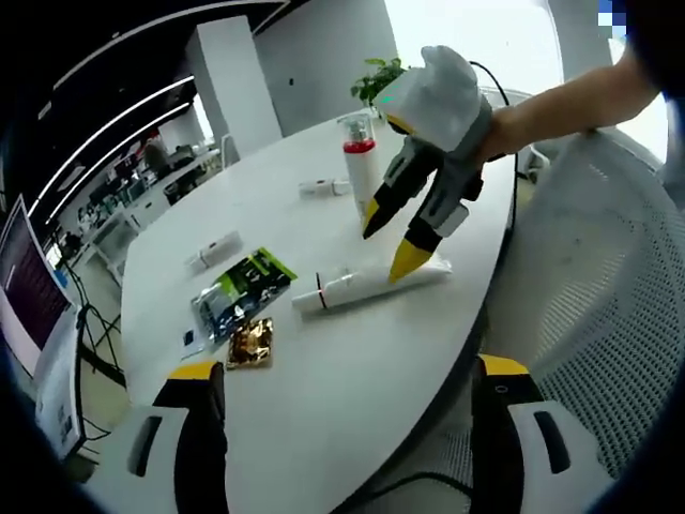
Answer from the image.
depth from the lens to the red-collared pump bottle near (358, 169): 11.5in
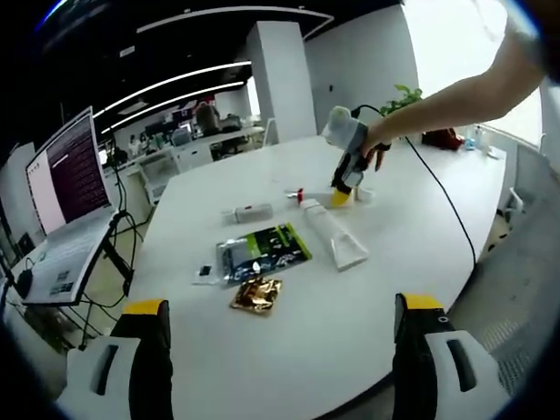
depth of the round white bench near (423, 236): 11.4in
